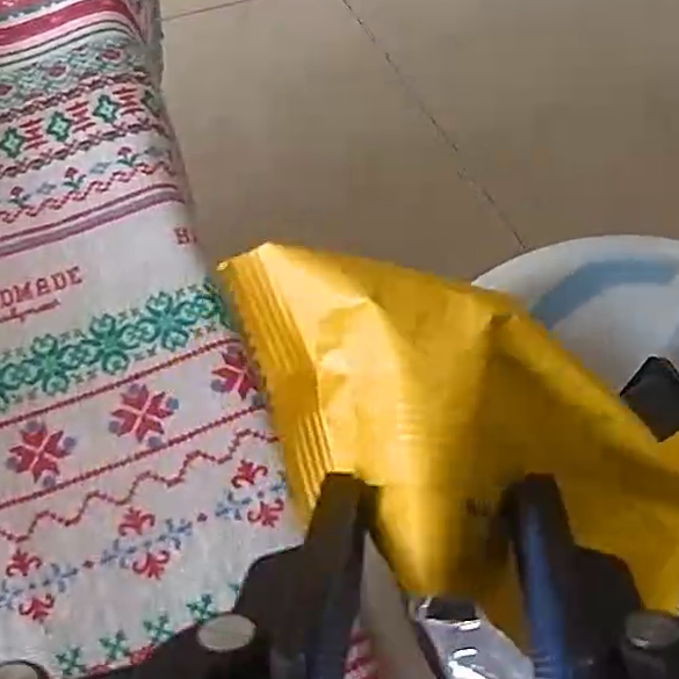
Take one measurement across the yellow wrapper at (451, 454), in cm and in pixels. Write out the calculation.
Physical span ~ 4.9 cm
Edge pixels: (394, 572), (522, 308)
Apparent span = sqrt((522 - 394)**2 + (572 - 308)**2) = 293 px
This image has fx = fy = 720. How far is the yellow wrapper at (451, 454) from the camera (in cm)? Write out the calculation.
Depth = focal length * physical span / apparent span = 720 * 4.9 / 293 = 12.0 cm
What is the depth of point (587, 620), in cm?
8.1
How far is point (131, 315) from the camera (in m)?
0.18
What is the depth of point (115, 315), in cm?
17.9
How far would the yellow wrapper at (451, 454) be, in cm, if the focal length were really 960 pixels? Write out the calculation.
Depth = focal length * physical span / apparent span = 960 * 4.9 / 293 = 16.1 cm
